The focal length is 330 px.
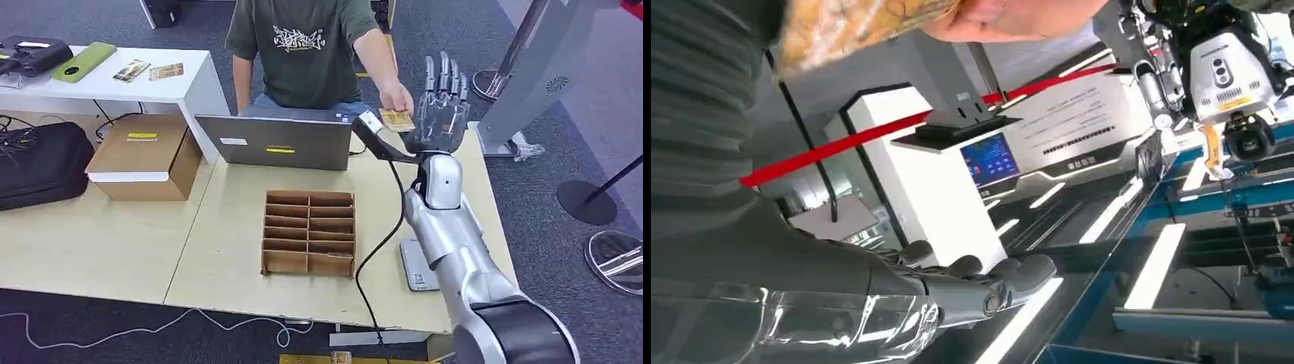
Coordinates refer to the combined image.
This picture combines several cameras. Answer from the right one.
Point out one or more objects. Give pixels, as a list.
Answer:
- card [864, 26]

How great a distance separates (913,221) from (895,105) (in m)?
1.235

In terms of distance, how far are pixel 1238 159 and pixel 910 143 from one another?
5.254 ft

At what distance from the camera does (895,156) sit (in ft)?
10.739

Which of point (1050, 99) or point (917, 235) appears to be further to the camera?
point (1050, 99)

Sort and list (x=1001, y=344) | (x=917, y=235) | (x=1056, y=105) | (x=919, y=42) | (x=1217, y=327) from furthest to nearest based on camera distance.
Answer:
(x=1056, y=105)
(x=917, y=235)
(x=1001, y=344)
(x=1217, y=327)
(x=919, y=42)

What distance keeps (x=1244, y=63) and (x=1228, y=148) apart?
1.440 ft

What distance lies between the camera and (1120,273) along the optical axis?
121.41 inches

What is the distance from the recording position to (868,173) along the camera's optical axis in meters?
3.675

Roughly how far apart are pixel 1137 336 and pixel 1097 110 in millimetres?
4652

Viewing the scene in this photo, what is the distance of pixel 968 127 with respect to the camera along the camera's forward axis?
1.266 m

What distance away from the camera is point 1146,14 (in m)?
1.581

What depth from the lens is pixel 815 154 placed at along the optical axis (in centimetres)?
124.9

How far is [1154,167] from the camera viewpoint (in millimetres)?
4615

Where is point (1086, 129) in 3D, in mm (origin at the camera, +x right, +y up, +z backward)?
(2164, 1061, -6251)

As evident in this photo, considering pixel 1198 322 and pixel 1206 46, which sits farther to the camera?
pixel 1198 322

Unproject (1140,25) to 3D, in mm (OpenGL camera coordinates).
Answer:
(838, 800, -1630)

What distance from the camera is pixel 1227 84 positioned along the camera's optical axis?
1416mm
